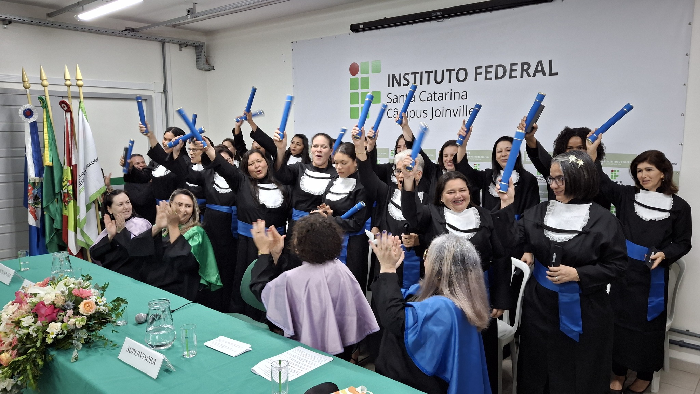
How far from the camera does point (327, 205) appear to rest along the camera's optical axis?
3170 millimetres

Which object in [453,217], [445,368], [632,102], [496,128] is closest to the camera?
[445,368]

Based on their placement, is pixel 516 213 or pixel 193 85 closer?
pixel 516 213

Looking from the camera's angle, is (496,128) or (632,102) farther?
(496,128)

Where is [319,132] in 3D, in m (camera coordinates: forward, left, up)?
(5.29, 0.34, 0.72)

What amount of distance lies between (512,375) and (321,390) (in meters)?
1.66

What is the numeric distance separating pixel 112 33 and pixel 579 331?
563 cm

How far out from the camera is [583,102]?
3.54 metres

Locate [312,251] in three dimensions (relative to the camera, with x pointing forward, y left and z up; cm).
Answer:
(193, 15, -22)

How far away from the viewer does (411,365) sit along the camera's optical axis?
5.56ft

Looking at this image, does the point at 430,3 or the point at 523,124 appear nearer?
the point at 523,124

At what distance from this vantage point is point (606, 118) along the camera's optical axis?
3.44 meters

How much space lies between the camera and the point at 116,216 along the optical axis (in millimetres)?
2762

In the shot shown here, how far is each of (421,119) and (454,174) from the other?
6.75 feet

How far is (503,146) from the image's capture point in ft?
11.2

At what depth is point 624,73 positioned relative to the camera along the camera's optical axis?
334 centimetres

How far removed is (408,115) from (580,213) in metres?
2.61

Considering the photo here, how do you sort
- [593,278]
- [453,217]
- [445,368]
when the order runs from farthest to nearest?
[453,217] → [593,278] → [445,368]

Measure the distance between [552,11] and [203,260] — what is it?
10.2 ft

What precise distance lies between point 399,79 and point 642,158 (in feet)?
7.56

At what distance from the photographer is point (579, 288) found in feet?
6.83

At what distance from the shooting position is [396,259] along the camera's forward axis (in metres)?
1.75

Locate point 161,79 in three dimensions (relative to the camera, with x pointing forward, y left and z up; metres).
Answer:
(6.05, 2.39, 1.49)
